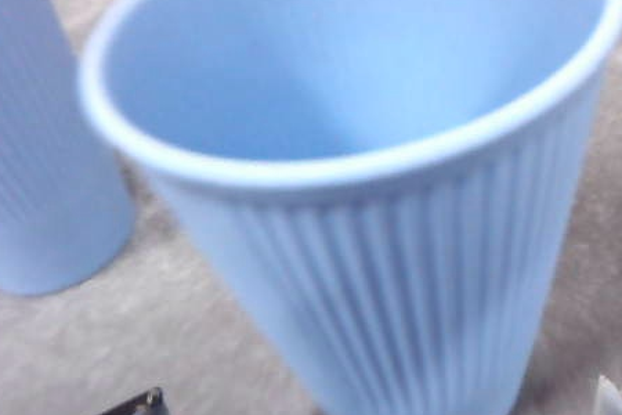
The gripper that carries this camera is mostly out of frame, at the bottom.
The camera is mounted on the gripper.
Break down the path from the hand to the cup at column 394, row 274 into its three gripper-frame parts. Right 0.001 m, up 0.041 m and back 0.029 m.
